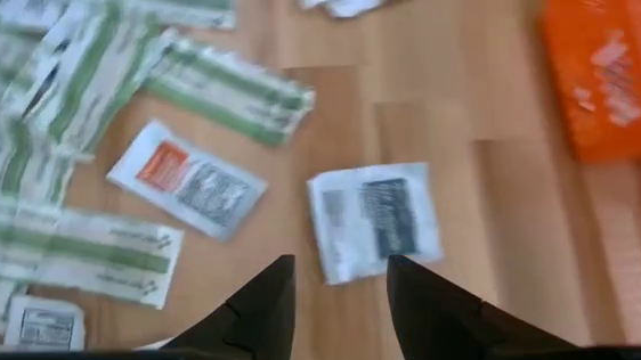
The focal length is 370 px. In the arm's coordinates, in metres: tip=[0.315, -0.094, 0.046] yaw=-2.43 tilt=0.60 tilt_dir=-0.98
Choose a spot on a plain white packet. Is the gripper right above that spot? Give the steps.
Plain white packet: at (45, 319)
Going straight down, the gripper lands at: (325, 277)
Error right in the image ≈ -0.117 m
Error up in the image ≈ -0.018 m
Image right, in the arm's axes = (cos(yaw), sin(yaw)) = (cos(-2.43), sin(-2.43)) = (-0.757, -0.653)
Image up, in the arm's axes = (-sin(yaw), cos(yaw)) = (0.653, -0.757)
Move = error right · image right + error up · image up = -0.117 · (-0.757, -0.653) + (-0.018) · (0.653, -0.757) = (0.077, 0.090) m
Target = tip + move = (0.315, -0.094) + (0.077, 0.090) = (0.392, -0.004) m
Length of the move = √(0.077² + 0.090²) = 0.118 m
Lined up (within 0.02 m)? 0.118 ≥ 0.02, so no
